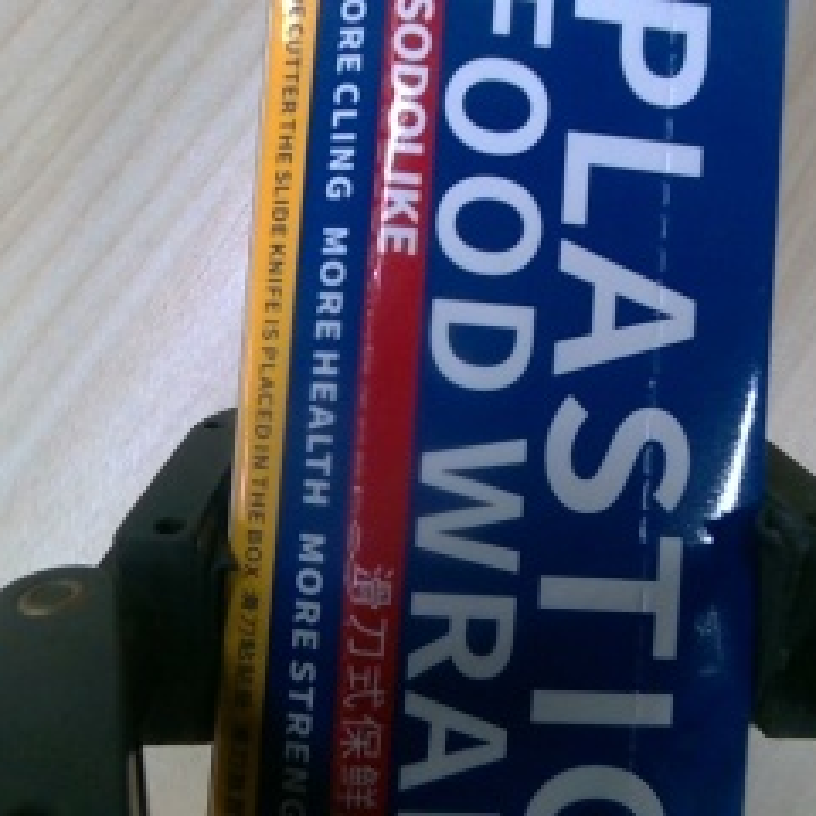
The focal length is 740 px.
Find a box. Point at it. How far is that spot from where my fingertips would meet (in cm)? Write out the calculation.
Where the fingertips would meet: pixel (454, 457), depth ≈ 11.4 cm
Box: pixel (508, 307), depth ≈ 6.9 cm
Forward = object depth − fingertip depth = 6.9 − 11.4 = -4.5 cm
Right of the fingertips ≈ 0.1 cm
Down from the fingertips ≈ -1.7 cm
Total distance = √(forward² + right² + down²) = √((-4.5)² + 0.1² + (-1.7)²) = 4.8 cm
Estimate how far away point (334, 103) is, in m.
0.069
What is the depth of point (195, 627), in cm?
7.0
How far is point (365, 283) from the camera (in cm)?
6.9
